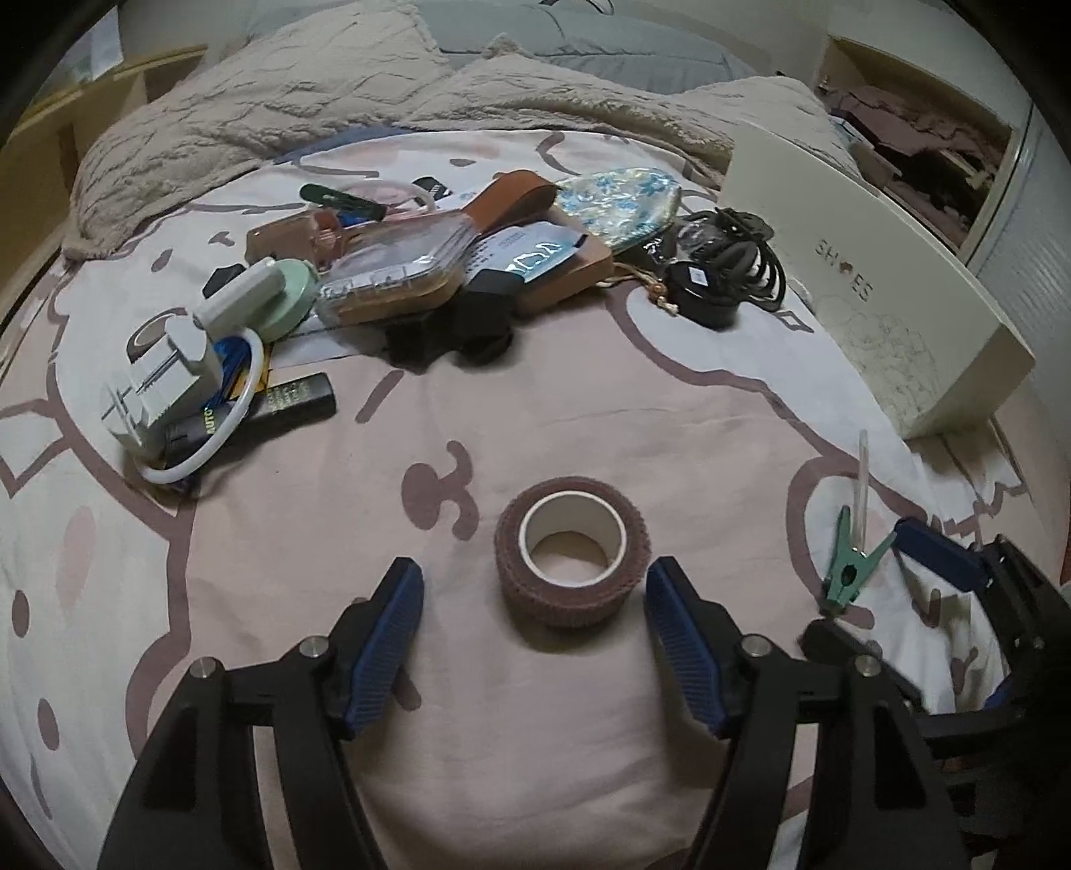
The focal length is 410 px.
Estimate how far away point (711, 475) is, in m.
0.152
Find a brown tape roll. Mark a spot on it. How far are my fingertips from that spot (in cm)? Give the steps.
Where the fingertips would meet: pixel (531, 565), depth ~ 13.1 cm
Brown tape roll: pixel (586, 506), depth ~ 11.9 cm
Ahead = object depth - fingertip depth = 11.9 - 13.1 = -1.2 cm
Right of the fingertips ~ 1.6 cm
Down from the fingertips ~ -2.1 cm
Total distance = sqrt(ahead**2 + right**2 + down**2) = sqrt((-1.2)**2 + 1.6**2 + (-2.1)**2) = 2.9 cm
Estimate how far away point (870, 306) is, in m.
0.198
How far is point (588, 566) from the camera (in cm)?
12.7
